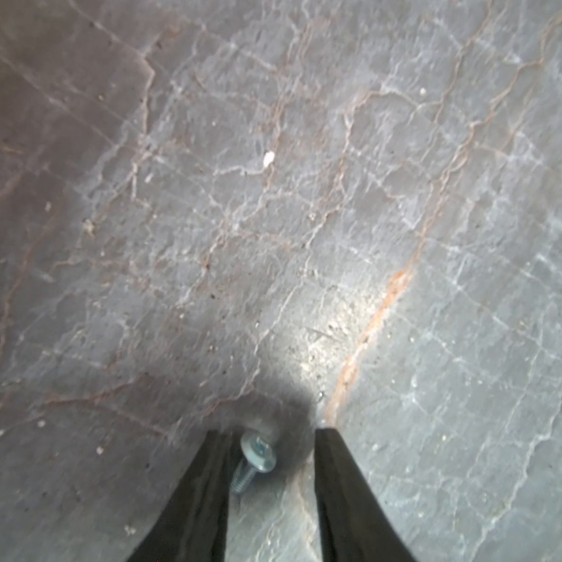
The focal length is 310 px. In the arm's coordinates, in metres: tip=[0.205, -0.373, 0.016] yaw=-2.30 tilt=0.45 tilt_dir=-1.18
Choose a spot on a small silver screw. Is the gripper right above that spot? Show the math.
Small silver screw: at (255, 454)
Where the gripper would land: (267, 450)
Error right in the image ~ -0.004 m
Error up in the image ~ -0.001 m
Image right, in the arm's axes = (cos(yaw), sin(yaw)) = (cos(-2.30), sin(-2.30)) = (-0.666, -0.746)
Image up, in the arm's axes = (-sin(yaw), cos(yaw)) = (0.746, -0.666)
Move = error right * image right + error up * image up = -0.004 * (-0.666, -0.746) + (-0.001) * (0.746, -0.666) = (0.002, 0.004) m
Goal = tip + move = (0.205, -0.373) + (0.002, 0.004) = (0.207, -0.369) m
Length of the move = sqrt(0.002**2 + 0.004**2) = 0.004 m
Lined up (within 0.02 m)? 0.004 < 0.02, so yes
